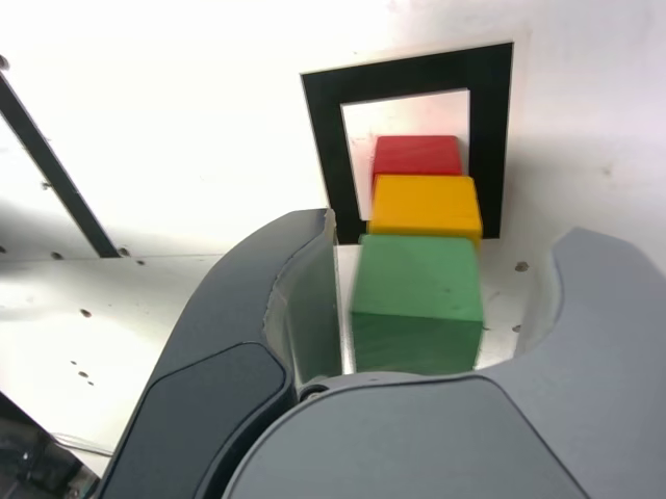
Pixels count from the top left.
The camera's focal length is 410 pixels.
Tell me the distance from the viewpoint to pixel (583, 49). Report lengths in cm.
Answer: By my estimate, pixel (583, 49) is 17.1 cm from the camera.
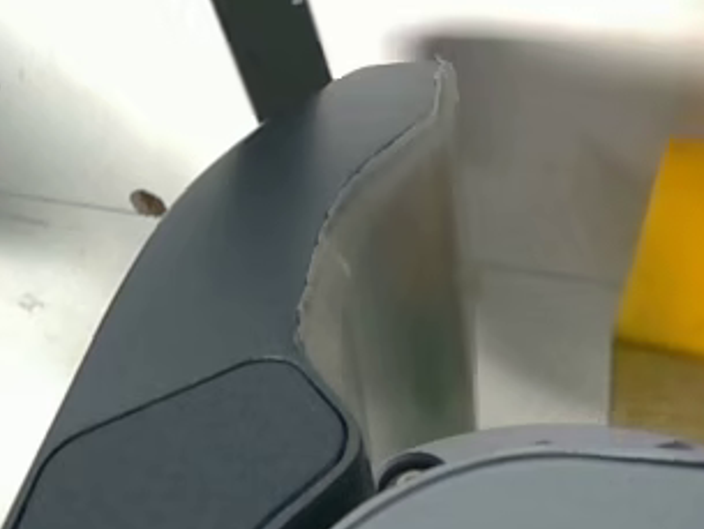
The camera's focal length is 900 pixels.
Tell me the distance from the viewpoint to pixel (86, 98). Report lengths in cm.
Answer: By my estimate, pixel (86, 98) is 19.0 cm from the camera.
